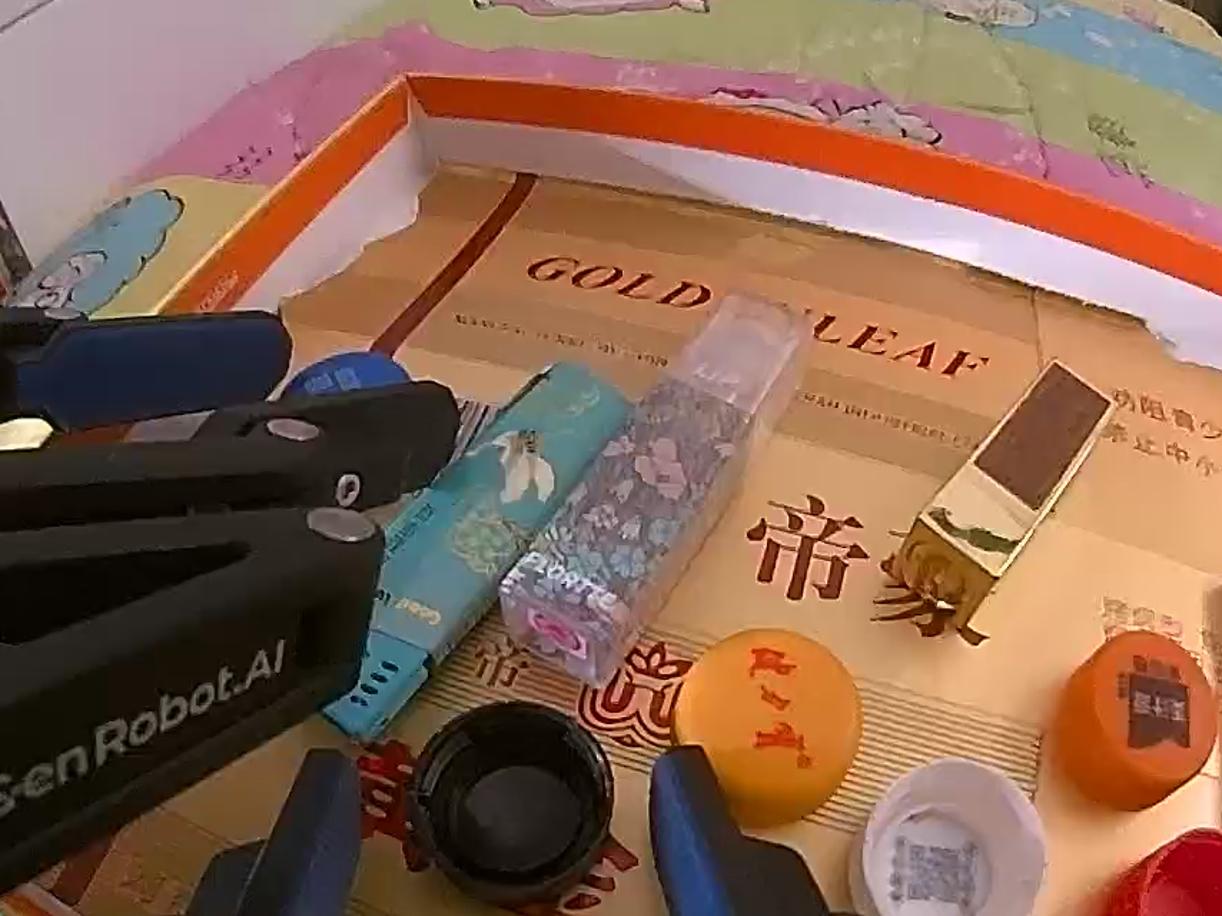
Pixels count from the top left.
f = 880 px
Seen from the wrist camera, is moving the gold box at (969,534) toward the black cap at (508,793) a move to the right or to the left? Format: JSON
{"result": "left"}
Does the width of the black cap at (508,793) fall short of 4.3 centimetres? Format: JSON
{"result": true}
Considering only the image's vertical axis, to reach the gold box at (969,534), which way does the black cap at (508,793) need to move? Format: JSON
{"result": "up"}
